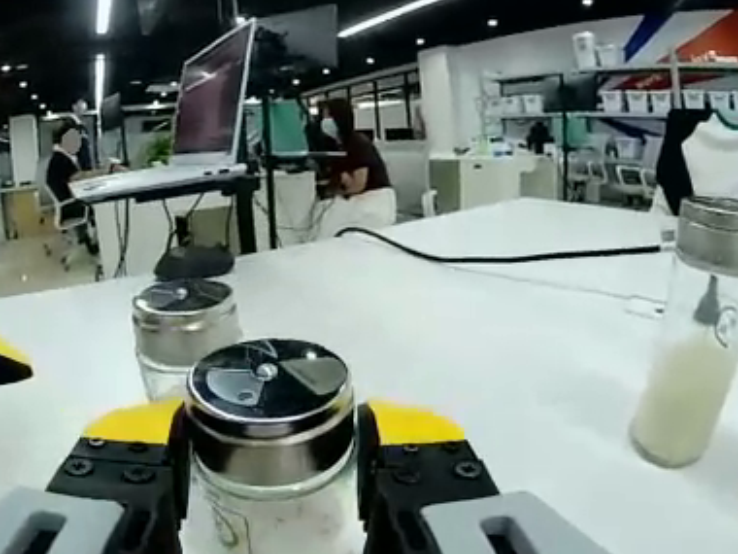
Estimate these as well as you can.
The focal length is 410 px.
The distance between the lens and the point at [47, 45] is 11.2 feet.
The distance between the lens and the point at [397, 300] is 1.3 feet.
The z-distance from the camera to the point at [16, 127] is 13.3 feet.
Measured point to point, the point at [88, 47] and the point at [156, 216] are 14.2 feet apart.
